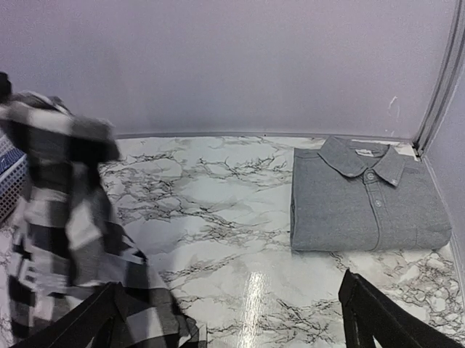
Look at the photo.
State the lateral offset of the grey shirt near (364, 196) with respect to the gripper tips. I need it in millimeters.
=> right by 215 millimeters
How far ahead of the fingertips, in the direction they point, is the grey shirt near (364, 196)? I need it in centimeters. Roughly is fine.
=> 24 centimeters
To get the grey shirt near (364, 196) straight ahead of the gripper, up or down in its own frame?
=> down
